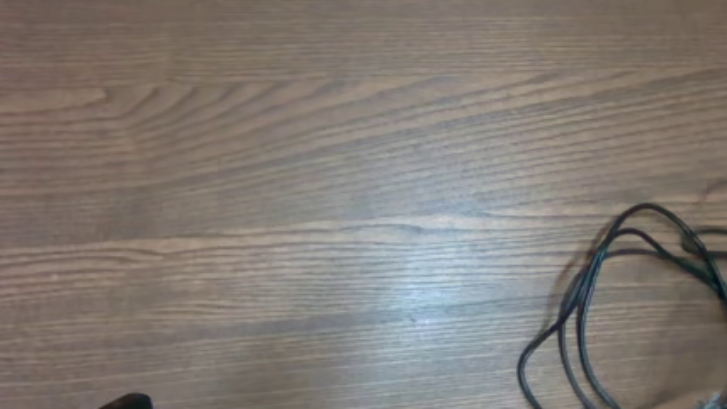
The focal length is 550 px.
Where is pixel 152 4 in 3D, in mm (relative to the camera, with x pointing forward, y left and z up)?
(486, 170, 163)

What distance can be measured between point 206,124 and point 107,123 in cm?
7.3

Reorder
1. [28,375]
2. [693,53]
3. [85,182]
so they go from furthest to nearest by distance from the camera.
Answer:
1. [693,53]
2. [85,182]
3. [28,375]

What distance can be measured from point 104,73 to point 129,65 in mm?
20

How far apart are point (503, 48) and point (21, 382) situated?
1.484 feet

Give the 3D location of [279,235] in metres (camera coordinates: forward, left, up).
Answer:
(0.439, 0.063, -0.024)

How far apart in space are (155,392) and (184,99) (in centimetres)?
22.6

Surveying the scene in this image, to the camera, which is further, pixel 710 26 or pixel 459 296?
pixel 710 26

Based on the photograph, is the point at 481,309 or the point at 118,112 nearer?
the point at 481,309

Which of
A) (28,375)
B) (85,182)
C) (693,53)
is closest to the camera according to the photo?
(28,375)

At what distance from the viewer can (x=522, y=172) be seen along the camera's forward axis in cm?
45.4

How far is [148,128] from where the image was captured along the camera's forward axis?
1.506 ft

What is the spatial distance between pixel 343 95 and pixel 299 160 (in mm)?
66

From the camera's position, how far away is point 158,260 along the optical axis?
43.3 cm

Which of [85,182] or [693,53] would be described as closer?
[85,182]

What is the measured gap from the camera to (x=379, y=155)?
456 mm

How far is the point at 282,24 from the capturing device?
1.586 feet

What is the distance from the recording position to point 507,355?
416 mm

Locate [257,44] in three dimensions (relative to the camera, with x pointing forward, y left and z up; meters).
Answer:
(0.478, 0.085, 0.131)

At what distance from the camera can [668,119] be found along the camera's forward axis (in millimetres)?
468

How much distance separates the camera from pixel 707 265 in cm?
43.4

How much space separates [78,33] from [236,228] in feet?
0.670

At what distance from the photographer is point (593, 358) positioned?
0.416m
